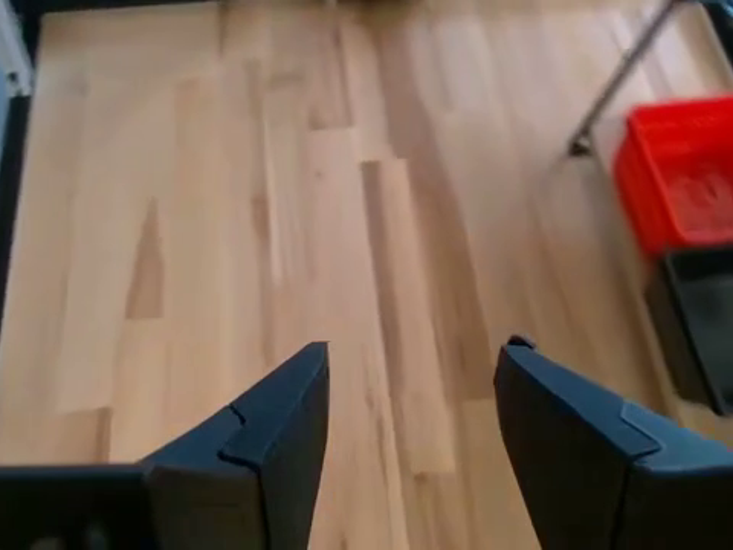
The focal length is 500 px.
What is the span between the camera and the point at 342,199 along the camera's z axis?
0.46m

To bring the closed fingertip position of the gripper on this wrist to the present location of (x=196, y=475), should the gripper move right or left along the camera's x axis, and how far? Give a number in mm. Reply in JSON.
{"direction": "left", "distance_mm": 25}

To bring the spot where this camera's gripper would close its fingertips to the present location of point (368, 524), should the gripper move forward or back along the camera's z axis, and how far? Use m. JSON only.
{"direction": "forward", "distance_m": 0.256}

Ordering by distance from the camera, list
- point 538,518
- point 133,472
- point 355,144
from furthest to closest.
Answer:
point 355,144 > point 538,518 > point 133,472

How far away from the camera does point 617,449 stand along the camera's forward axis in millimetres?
63

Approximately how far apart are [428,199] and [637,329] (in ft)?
0.70

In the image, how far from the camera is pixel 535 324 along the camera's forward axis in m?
0.42

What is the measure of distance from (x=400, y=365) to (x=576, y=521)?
1.101 ft

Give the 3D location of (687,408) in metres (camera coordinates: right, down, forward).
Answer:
(0.263, 0.109, 0.401)

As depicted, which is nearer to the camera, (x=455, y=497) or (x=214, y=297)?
(x=455, y=497)

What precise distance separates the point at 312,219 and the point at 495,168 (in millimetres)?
181

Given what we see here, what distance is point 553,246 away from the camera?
0.45 meters

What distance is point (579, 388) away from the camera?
81 millimetres

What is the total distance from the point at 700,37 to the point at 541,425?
0.64m

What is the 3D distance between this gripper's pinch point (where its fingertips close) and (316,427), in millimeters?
31

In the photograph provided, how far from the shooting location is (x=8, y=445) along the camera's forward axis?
37.6 cm

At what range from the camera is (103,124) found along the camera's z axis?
0.48m

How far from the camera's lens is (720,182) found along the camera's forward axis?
0.44 metres

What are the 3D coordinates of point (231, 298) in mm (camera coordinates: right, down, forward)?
(-115, 20, 423)

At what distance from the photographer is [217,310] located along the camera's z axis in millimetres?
419

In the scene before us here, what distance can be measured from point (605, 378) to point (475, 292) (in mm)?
127

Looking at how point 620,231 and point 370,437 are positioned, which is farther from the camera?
point 620,231

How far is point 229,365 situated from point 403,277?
16.3cm

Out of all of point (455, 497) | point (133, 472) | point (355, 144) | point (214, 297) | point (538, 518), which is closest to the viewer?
point (133, 472)

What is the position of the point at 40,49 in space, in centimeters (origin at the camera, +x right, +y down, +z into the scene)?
(-33.8, -23.3, 51.4)

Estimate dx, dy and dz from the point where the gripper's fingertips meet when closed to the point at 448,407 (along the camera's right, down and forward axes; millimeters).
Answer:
(54, 86, 287)
